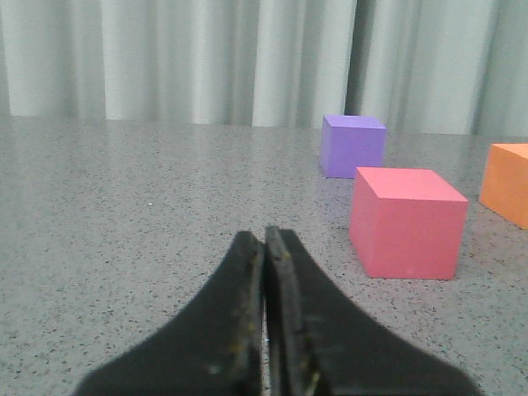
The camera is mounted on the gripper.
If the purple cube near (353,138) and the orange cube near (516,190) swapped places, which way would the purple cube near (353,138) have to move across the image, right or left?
right
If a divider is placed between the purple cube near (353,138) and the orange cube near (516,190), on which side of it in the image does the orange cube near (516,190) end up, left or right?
right
